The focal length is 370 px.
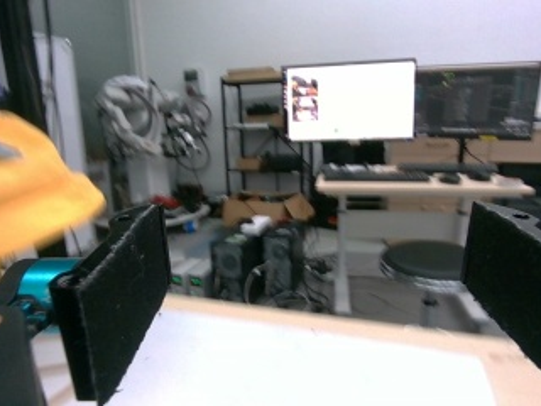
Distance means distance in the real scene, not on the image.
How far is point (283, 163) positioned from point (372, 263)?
129.8 centimetres

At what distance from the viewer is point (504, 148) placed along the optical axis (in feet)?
7.273

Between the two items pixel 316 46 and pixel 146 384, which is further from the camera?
pixel 316 46

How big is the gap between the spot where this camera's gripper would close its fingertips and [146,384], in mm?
371

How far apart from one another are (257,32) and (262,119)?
741mm

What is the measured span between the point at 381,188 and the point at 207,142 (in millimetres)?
2550

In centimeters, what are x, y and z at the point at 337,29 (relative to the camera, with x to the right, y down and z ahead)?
(54.1, -140.0, 294.7)

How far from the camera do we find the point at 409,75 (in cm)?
164.4

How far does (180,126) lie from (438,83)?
2.211 m

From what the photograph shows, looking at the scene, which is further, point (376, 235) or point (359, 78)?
point (376, 235)

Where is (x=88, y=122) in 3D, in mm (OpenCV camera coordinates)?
(-1565, -693, 3185)

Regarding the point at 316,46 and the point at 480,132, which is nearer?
the point at 480,132

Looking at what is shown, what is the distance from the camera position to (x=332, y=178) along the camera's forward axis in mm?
1619

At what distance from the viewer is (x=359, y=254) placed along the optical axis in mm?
2460

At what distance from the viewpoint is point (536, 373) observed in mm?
395

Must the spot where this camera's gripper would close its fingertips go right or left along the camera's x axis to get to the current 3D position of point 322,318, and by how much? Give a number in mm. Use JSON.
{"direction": "right", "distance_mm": 63}

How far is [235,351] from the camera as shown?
45.0 centimetres

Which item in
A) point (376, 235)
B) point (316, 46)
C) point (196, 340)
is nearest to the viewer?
point (196, 340)

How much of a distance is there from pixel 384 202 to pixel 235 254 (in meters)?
1.342

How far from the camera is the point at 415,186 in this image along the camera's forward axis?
4.617 ft

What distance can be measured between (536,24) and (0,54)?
9.984ft

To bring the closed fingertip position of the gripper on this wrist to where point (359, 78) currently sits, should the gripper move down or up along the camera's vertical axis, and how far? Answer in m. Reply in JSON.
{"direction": "up", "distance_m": 0.586}

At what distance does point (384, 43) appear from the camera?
2.829 metres

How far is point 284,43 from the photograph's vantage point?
3135 mm

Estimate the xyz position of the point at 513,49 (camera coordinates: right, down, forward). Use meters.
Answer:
(1.696, -1.070, 2.515)

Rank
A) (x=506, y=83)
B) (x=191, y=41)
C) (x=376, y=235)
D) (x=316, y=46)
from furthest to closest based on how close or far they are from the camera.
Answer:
(x=191, y=41)
(x=316, y=46)
(x=376, y=235)
(x=506, y=83)

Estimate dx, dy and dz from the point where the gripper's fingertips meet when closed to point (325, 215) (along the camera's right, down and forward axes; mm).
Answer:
(447, 99, 2940)
